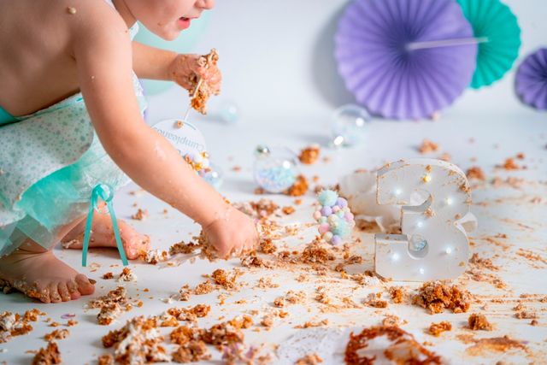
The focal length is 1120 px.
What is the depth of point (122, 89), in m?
1.42
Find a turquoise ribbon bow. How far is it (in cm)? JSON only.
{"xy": [93, 205], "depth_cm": 154.2}
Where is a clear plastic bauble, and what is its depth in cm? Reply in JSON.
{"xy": [275, 168], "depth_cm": 197.2}
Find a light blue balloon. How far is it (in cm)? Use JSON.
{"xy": [173, 45], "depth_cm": 207.8}
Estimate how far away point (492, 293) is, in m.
1.58
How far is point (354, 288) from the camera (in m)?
1.59
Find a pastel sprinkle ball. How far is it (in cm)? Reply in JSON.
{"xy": [333, 217], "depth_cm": 159.4}
